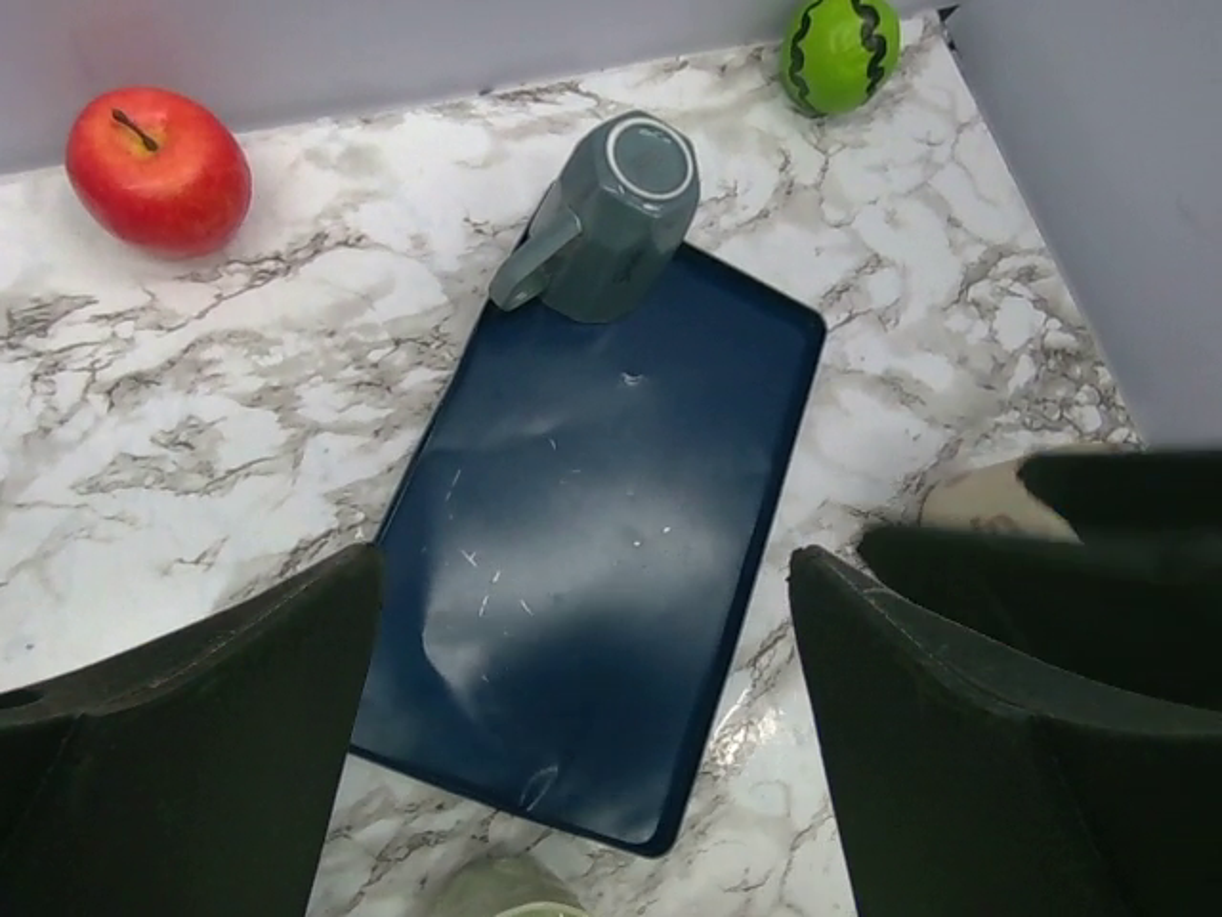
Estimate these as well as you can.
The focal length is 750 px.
Q: Does the mug at (x=608, y=224) surpass 40 mm in width? Return JSON.
A: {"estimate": true}
Q: Sanity check: how long is the mug at (x=608, y=224) really? (Unit: mm) Return JSON.
A: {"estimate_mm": 125}
